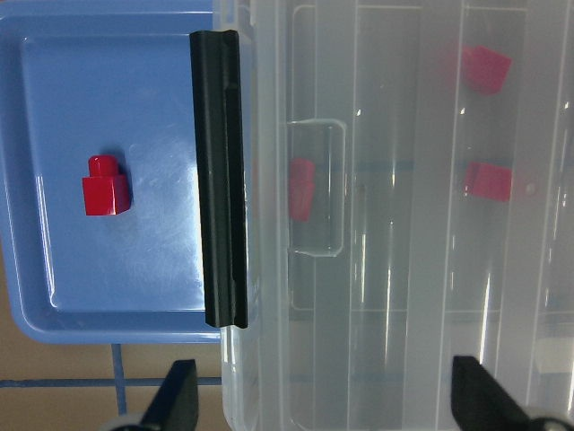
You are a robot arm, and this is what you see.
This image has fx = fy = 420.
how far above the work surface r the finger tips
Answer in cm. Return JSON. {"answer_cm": 27.4}
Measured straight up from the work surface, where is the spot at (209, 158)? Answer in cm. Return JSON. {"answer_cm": 18.0}
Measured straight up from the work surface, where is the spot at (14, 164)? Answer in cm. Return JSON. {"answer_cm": 1.7}
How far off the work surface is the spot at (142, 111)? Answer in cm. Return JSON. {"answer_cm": 0.0}
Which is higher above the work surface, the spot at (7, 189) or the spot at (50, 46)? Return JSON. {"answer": "spot at (7, 189)"}
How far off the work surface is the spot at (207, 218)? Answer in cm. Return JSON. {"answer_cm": 17.8}
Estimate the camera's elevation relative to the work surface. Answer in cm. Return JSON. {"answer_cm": 42.0}
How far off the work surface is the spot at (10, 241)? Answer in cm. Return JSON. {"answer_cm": 2.8}
